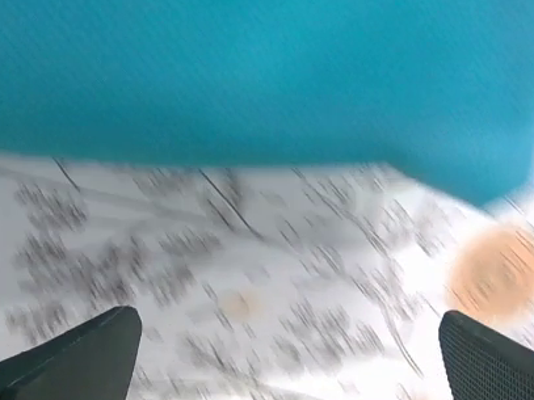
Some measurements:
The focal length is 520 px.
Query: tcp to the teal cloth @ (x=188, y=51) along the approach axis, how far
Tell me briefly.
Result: 41 millimeters forward.
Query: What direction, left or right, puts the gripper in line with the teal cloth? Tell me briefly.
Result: Left, no doubt.
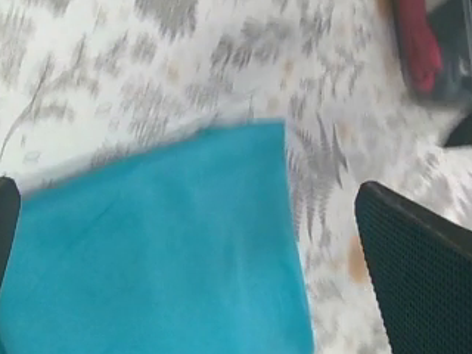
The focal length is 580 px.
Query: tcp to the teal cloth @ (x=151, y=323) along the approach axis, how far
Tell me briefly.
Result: 42 millimeters forward.
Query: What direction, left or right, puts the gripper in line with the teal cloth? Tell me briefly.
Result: Left, no doubt.
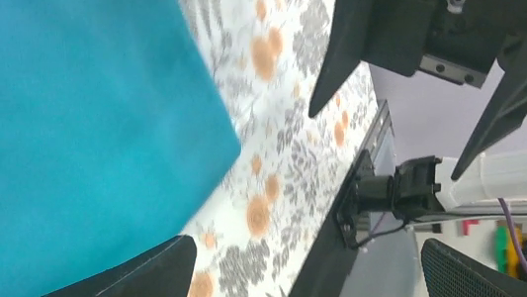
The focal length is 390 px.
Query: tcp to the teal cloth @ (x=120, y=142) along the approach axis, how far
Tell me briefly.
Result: 97 millimeters forward.
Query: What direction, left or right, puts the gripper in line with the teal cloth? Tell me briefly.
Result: Left, no doubt.
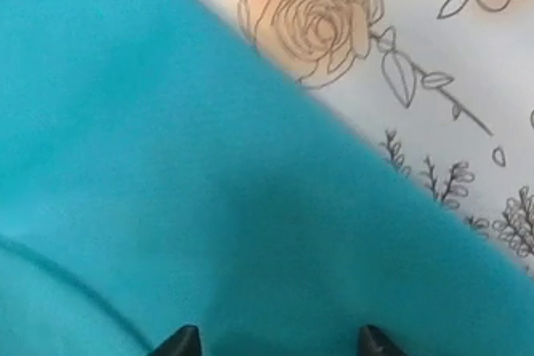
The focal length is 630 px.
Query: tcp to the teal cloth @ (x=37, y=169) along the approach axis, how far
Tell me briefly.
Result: 33 millimeters forward.
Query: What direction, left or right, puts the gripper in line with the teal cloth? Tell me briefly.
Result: Left, no doubt.
